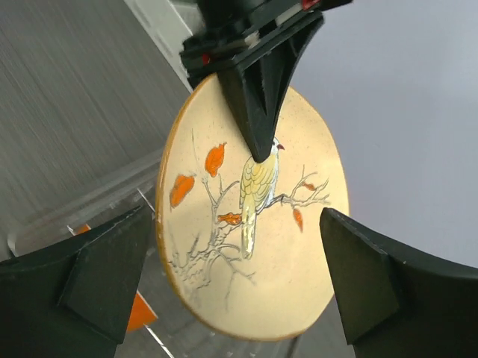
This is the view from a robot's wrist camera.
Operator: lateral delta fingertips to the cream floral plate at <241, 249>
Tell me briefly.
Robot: Roughly 0.4 cm to the right.
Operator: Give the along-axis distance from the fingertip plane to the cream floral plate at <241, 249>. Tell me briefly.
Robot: Roughly 1.7 cm.
